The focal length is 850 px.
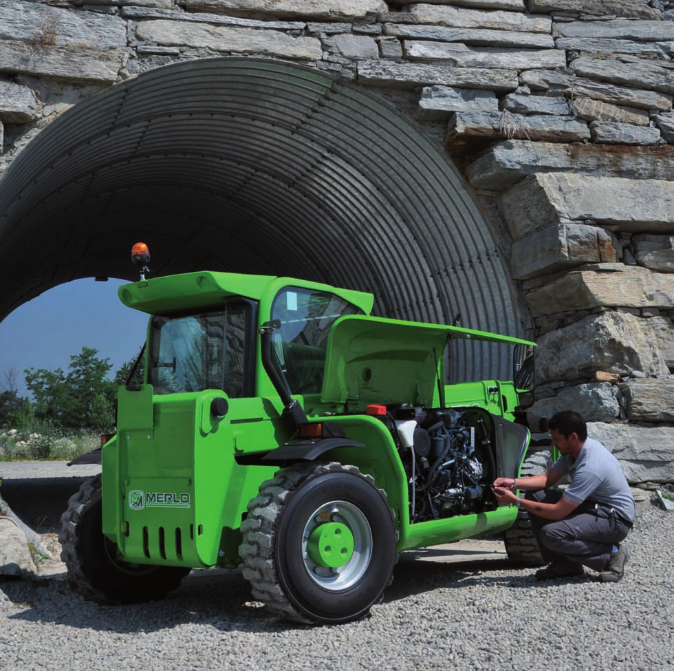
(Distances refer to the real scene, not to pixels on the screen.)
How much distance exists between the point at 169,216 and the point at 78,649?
10.2 metres

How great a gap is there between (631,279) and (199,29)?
17.0ft

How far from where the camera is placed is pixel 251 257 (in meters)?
14.4

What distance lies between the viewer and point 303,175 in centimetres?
1080

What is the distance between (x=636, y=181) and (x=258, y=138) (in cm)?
442

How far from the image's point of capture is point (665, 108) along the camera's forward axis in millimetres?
9812

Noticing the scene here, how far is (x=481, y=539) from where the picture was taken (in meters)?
8.66

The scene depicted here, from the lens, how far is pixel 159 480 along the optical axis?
16.8ft

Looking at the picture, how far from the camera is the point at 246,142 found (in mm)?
10578

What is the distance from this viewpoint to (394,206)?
408 inches

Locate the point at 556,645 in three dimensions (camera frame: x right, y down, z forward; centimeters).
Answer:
(111, 157, 433)

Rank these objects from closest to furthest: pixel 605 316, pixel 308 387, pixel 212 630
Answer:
1. pixel 212 630
2. pixel 308 387
3. pixel 605 316

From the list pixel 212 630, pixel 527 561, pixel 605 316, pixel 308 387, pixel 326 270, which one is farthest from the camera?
pixel 326 270

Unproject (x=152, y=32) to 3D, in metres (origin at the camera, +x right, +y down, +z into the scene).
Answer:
(-1.85, -3.04, 8.54)

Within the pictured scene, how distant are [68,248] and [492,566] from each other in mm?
11237

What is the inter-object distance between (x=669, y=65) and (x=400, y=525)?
7108 mm

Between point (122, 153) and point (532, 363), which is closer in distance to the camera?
point (532, 363)

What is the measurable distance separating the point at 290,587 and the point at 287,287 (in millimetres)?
1860

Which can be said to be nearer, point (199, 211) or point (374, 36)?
point (374, 36)

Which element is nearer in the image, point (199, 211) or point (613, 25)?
point (613, 25)

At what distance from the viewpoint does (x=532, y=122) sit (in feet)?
30.9

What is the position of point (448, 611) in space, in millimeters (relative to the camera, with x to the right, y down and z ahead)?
(653, 1621, 5012)

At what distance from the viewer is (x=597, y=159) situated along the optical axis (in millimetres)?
9469
